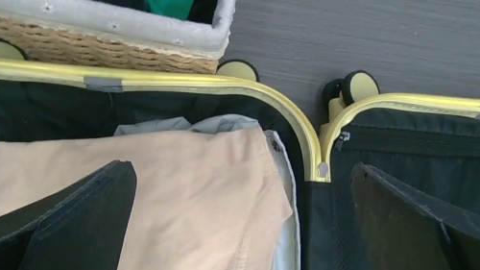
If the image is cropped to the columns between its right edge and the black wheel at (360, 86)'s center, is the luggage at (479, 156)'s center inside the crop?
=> yes
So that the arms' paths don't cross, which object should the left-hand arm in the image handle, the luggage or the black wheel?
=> the black wheel
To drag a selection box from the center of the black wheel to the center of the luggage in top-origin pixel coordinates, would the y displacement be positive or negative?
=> positive
